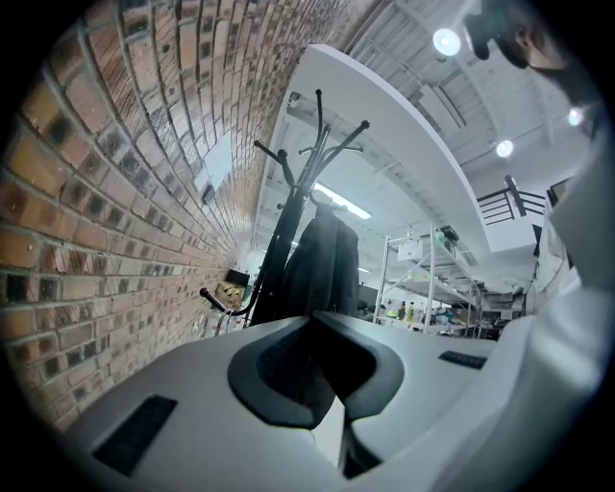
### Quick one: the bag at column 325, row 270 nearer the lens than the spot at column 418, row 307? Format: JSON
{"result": true}

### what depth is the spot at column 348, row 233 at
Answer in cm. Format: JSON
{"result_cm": 25}

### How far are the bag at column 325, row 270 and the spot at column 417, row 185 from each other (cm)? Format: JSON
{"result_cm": 240}

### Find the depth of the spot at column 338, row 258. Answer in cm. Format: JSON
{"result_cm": 22}

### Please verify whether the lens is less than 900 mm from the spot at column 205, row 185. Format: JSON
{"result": true}

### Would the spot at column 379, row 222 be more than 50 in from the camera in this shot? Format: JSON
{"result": true}

